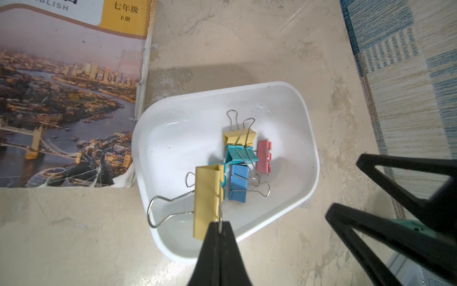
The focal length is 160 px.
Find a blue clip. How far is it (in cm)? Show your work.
Location: (238, 184)
Endpoints: (236, 200), (240, 165)
Apparent size = √((240 - 236)² + (200 - 165)²) = 35 px
True size ≈ 5.0 cm
Depth = focal length · true size / apparent size = 160 · 5.0 / 35 = 22.9 cm
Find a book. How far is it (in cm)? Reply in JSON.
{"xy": [75, 47], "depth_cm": 17.3}
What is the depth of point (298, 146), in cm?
27.0
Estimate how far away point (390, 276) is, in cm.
10.0
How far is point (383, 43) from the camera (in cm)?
43.7
